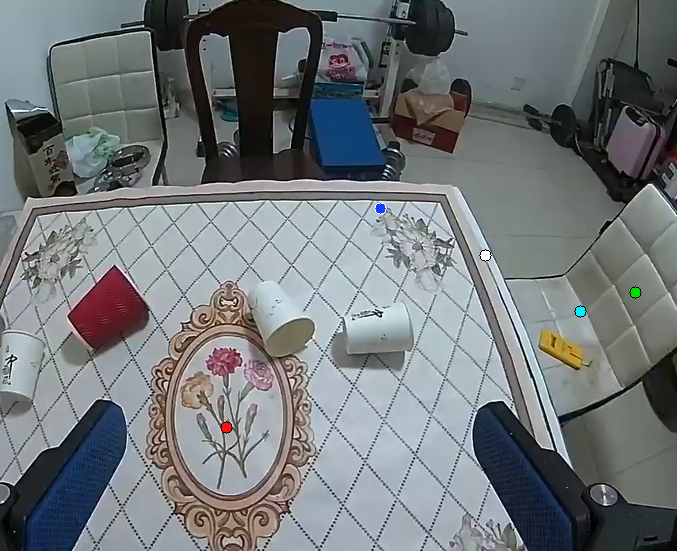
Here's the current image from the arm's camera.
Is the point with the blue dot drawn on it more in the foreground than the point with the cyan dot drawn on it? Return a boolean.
True

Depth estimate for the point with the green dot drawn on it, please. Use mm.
881 mm

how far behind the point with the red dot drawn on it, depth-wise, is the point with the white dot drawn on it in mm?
246 mm

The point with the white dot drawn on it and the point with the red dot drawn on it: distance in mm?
521 mm

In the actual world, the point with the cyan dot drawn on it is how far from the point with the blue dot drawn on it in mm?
711 mm

